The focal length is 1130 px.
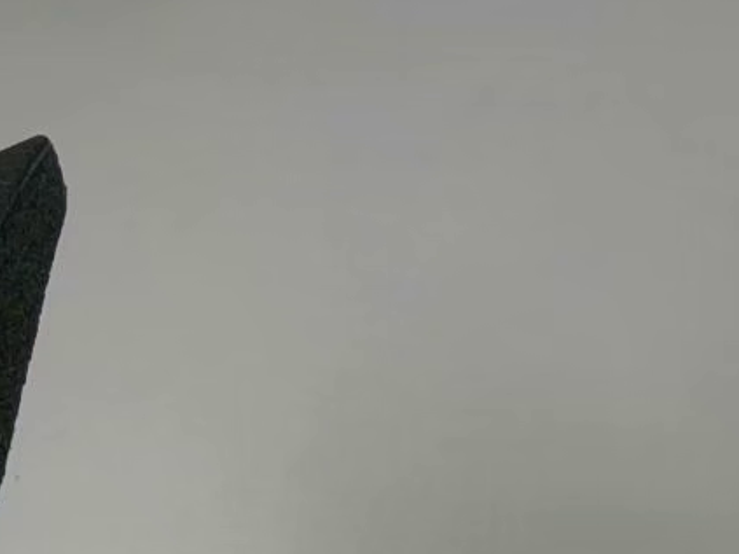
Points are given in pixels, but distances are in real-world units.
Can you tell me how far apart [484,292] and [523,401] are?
0.04 m

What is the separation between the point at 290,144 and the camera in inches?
14.00

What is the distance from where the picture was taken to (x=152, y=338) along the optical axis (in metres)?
0.30

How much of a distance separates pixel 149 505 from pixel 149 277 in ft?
0.25

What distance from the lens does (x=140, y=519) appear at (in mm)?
264

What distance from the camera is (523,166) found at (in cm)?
33.9

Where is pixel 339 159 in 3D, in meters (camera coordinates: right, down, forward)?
(-0.009, -0.036, 0.348)

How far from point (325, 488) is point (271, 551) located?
0.02 meters

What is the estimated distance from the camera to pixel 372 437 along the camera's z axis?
0.27 meters

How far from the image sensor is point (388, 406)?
0.917ft

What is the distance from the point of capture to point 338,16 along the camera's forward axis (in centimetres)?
40.6

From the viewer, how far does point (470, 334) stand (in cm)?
29.4

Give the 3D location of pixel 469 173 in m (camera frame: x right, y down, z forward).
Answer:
(0.030, -0.031, 0.338)

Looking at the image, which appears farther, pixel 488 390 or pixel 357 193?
pixel 357 193

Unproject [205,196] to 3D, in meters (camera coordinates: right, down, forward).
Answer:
(-0.049, -0.025, 0.341)

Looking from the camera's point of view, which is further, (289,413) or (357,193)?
(357,193)

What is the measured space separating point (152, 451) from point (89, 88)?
15.7cm

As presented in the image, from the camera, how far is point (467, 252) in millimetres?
315

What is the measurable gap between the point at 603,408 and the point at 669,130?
0.11m

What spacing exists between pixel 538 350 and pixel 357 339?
0.05 metres
